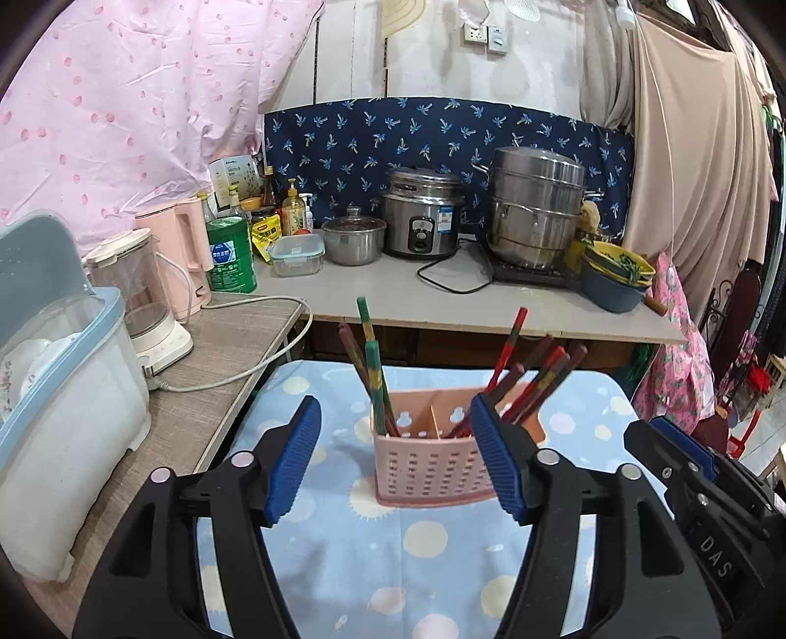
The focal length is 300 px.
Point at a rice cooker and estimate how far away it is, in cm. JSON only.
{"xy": [424, 200], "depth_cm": 78.4}
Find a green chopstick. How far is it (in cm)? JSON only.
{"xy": [372, 347], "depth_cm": 18.5}
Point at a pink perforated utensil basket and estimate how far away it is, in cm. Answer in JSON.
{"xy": [424, 469], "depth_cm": 27.0}
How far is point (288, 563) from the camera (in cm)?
23.9
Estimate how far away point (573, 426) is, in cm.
40.6
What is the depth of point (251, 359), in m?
0.447
